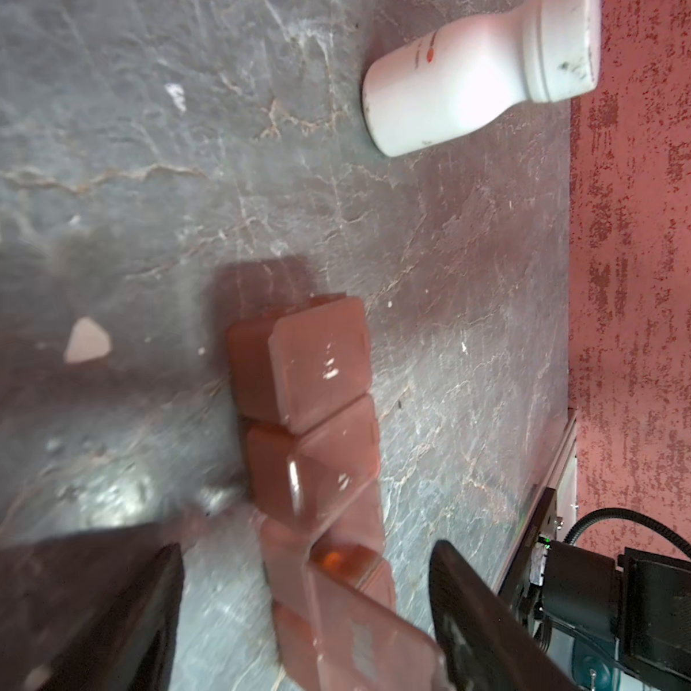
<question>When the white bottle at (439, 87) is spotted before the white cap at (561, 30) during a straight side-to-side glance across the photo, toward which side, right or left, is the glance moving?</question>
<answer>right</answer>
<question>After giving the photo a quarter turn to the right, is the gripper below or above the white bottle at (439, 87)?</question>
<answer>above</answer>
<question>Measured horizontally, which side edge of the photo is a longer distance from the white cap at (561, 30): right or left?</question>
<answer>left</answer>
